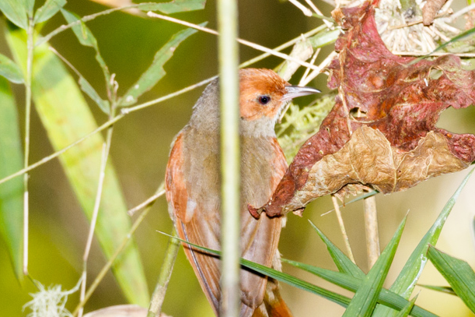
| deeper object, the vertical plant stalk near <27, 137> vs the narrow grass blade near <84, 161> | narrow grass blade |
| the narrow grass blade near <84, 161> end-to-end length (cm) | 12.5 |
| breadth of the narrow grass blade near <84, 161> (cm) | 1.6 |
